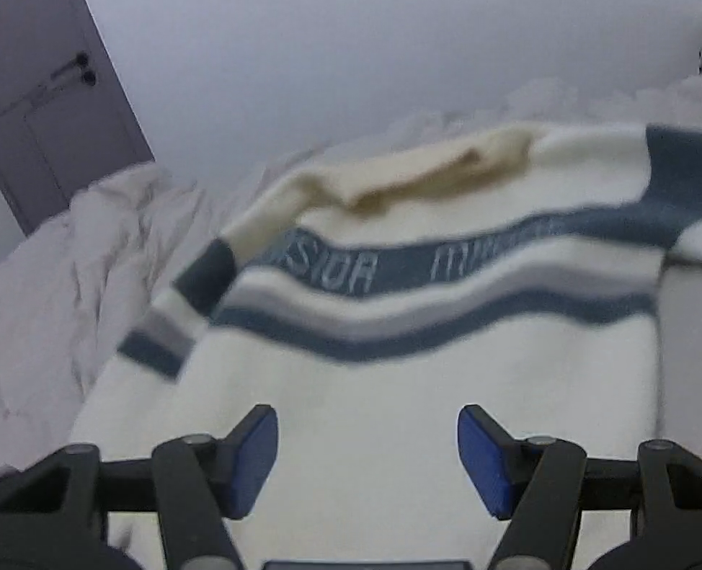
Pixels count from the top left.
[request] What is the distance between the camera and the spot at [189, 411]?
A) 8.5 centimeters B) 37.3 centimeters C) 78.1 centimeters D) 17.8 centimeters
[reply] B
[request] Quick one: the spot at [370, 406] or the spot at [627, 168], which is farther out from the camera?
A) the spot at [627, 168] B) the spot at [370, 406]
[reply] A
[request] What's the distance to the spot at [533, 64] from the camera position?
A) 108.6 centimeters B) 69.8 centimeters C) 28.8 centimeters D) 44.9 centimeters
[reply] A
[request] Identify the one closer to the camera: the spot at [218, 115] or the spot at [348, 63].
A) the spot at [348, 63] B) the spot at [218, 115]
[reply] A
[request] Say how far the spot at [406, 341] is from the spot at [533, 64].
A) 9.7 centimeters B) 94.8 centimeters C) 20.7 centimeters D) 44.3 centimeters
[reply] B
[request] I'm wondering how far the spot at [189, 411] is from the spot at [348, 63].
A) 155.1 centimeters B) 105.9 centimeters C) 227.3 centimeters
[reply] B
